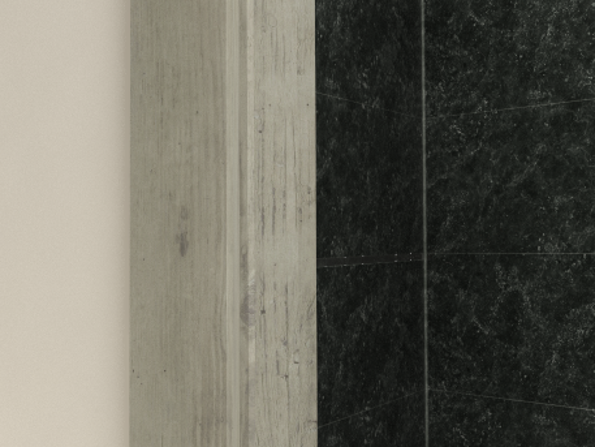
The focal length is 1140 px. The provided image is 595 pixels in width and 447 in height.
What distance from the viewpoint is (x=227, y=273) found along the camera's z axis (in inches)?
51.2

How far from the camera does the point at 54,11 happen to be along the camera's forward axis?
4.90 ft

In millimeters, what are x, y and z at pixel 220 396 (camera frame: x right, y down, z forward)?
(-82, 191, 1304)

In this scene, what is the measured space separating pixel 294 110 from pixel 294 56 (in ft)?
0.21

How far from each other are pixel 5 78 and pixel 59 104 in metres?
0.11

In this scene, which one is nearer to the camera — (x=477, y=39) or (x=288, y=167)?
(x=288, y=167)

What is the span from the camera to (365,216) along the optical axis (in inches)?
163

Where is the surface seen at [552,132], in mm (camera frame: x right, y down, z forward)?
(924, -332, 4067)

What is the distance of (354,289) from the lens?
4.05m

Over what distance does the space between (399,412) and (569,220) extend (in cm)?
101

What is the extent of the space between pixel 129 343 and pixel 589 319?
2804mm

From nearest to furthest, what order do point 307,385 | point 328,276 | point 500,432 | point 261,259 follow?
point 261,259 < point 307,385 < point 328,276 < point 500,432

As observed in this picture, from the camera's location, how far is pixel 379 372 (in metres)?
4.23

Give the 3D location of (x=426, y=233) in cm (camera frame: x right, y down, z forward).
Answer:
(52, 4, 463)

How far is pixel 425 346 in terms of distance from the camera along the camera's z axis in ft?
15.2

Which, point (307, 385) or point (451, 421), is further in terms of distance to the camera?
point (451, 421)

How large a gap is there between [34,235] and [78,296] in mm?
109

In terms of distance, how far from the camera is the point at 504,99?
427 cm

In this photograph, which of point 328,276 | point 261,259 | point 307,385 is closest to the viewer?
point 261,259

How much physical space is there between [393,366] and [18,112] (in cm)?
299

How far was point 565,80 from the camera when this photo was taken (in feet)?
13.2

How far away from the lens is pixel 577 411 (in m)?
3.98

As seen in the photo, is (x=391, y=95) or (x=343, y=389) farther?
(x=391, y=95)
